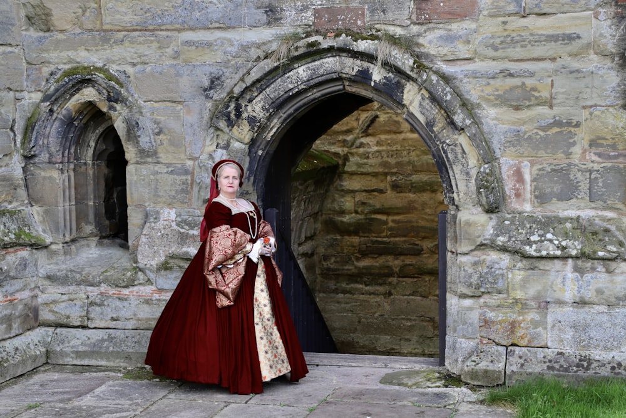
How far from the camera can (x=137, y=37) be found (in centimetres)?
605

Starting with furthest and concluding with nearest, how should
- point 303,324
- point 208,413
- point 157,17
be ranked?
1. point 303,324
2. point 157,17
3. point 208,413

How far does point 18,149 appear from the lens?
20.6ft

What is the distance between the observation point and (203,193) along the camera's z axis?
600 centimetres

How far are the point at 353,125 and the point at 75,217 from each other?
3.60 metres

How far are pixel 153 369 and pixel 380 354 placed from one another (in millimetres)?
4326

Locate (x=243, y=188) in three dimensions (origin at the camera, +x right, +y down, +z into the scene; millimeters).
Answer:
(-481, -144, 6074)

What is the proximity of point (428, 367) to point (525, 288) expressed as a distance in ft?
3.05

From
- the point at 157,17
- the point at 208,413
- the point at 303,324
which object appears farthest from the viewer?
the point at 303,324

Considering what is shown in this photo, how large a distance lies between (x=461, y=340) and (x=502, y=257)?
61 centimetres

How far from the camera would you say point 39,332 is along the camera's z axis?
637 centimetres

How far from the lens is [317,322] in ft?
25.1

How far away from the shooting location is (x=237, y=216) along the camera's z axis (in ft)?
18.2

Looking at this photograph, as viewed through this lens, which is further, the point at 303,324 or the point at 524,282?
the point at 303,324

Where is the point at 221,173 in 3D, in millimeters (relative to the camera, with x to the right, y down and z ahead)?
(-583, -227, 5551)

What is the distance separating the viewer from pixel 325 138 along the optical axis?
367 inches

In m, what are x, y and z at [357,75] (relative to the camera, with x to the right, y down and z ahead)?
(0.29, -0.87, 5.71)

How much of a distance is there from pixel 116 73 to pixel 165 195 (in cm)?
92

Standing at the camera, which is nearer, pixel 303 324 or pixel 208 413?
pixel 208 413

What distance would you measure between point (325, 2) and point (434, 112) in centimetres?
103

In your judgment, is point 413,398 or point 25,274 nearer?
point 413,398

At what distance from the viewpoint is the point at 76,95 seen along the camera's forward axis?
6.20 m

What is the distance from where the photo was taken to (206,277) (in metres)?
5.46
